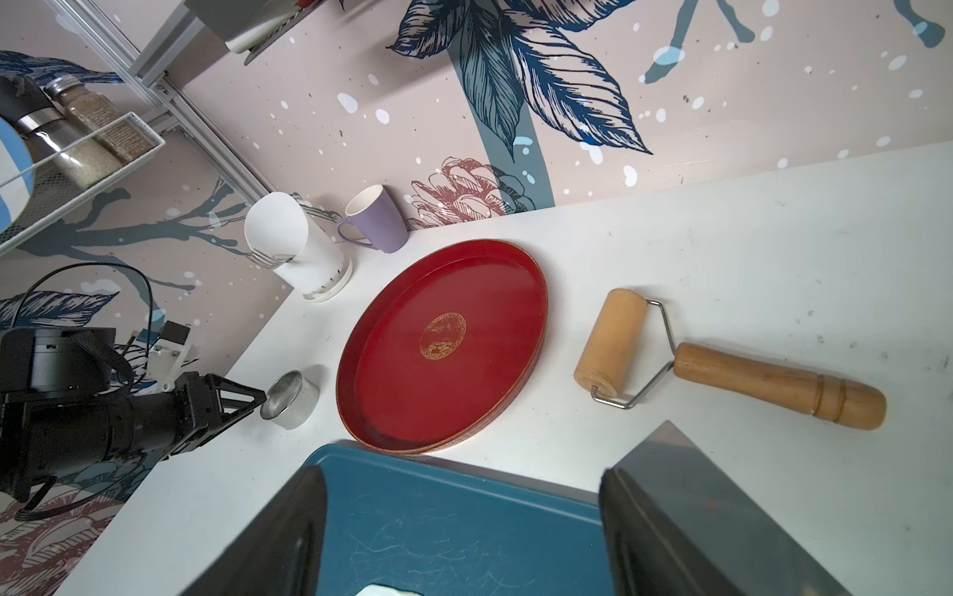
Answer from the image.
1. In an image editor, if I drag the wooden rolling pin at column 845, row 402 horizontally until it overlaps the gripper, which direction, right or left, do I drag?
left
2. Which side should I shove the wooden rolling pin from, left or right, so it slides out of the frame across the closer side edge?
left
